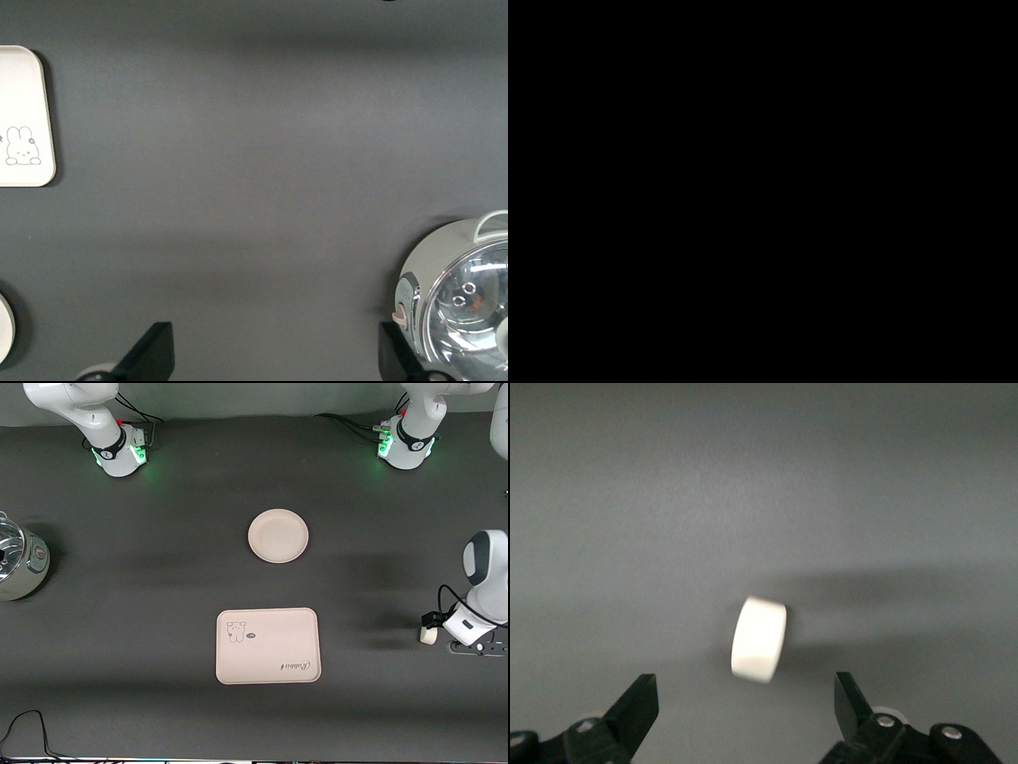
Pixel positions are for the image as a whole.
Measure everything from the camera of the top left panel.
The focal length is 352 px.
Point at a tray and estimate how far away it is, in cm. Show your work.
Location: (26, 117)
Opposite edges: (28, 49), (28, 187)
Span in pixels = 187 - 49 = 138 px
Real span: about 22.0 cm
Depth = focal length * real span / span in pixels = 352 * 22.0 / 138 = 56.1 cm
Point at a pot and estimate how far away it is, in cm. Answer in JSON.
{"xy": [493, 304], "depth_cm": 55.8}
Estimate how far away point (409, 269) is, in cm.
54.1
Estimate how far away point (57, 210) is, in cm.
59.9
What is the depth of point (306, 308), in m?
0.617
